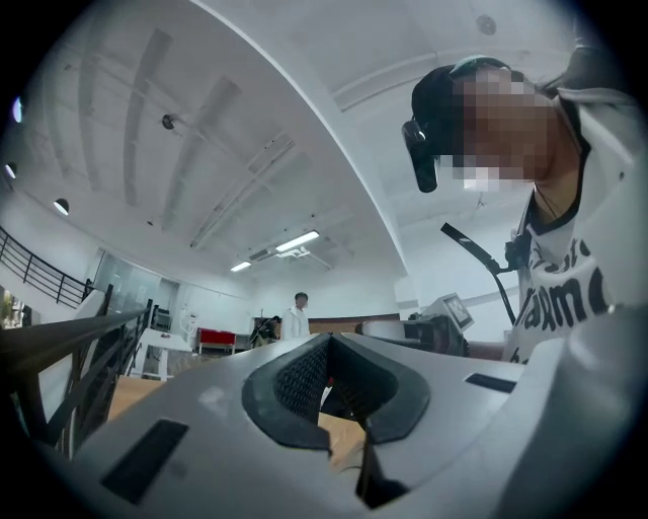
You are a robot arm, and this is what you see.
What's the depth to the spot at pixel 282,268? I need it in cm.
545.0 centimeters
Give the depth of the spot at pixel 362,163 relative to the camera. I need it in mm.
1469 millimeters
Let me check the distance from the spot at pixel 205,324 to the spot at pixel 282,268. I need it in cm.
334.4 centimeters
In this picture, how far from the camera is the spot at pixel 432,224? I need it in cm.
302.2 centimeters
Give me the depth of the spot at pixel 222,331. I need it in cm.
399.5 centimeters
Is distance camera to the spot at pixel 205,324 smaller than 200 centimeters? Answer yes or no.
no
